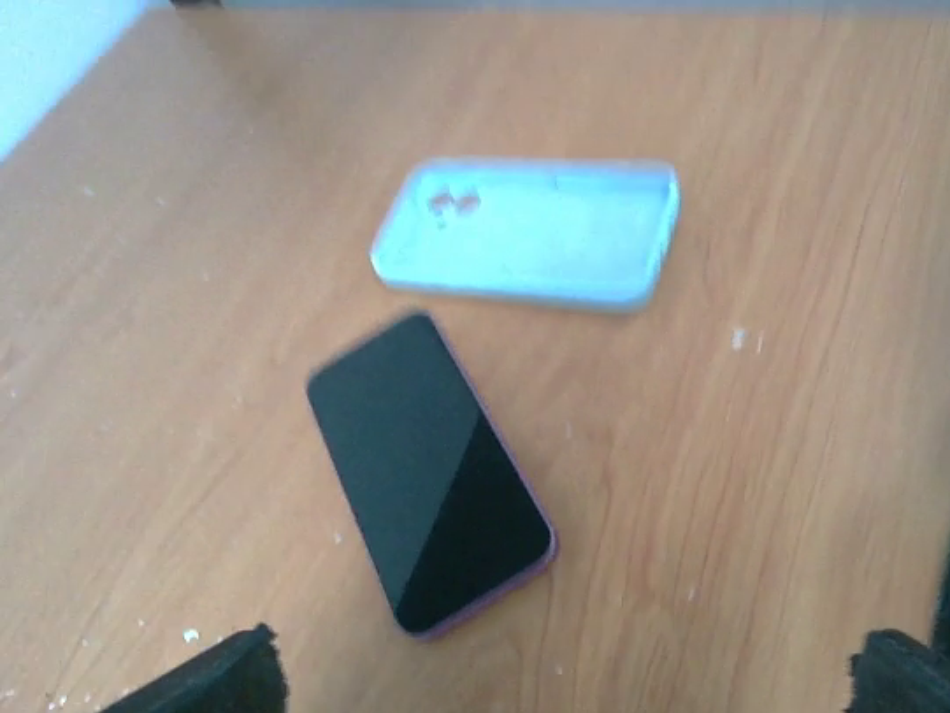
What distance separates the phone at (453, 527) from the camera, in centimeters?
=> 27.3
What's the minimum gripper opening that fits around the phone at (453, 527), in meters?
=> 0.069
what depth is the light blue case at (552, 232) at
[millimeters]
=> 336
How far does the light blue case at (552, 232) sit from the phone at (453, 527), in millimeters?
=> 154
